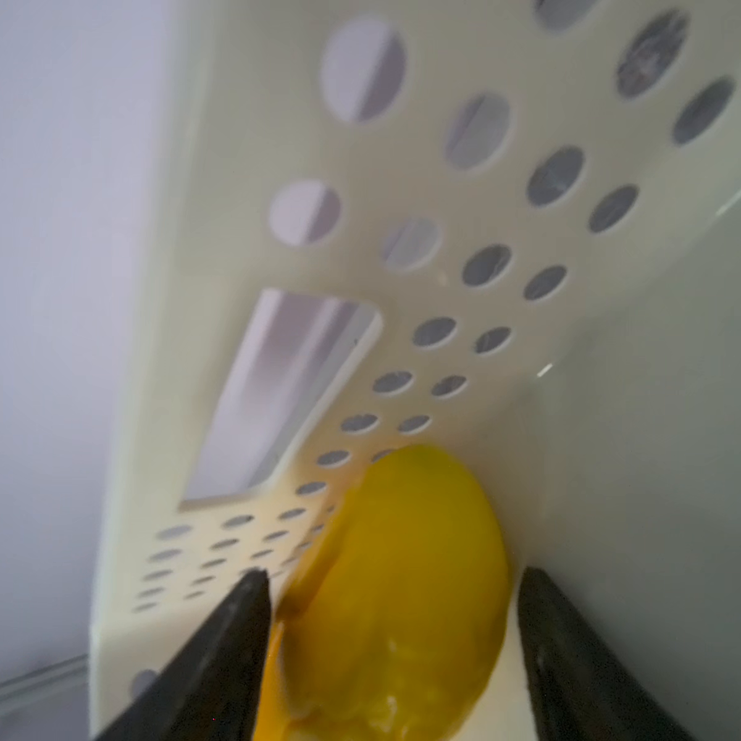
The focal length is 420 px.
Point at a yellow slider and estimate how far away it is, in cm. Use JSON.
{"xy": [386, 639], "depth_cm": 8.1}
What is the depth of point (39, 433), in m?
0.18
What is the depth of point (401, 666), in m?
0.08
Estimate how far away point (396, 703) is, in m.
0.08
